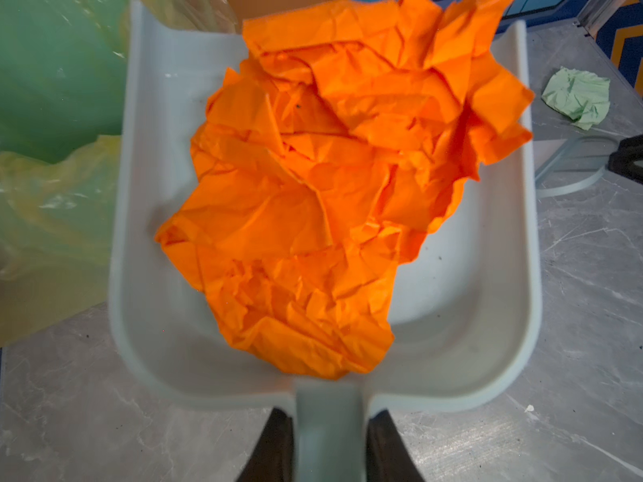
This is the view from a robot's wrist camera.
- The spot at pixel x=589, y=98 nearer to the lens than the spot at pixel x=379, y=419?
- Nope.
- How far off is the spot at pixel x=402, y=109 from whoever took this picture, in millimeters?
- 81 mm.
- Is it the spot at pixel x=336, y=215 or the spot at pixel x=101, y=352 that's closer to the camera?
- The spot at pixel x=336, y=215.
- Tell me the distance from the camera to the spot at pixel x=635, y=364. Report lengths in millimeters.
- 360 mm.
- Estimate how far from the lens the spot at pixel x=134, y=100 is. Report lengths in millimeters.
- 90 mm.
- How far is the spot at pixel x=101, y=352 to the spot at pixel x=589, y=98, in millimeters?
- 884 mm.
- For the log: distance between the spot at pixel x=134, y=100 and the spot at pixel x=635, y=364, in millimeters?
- 599 mm.
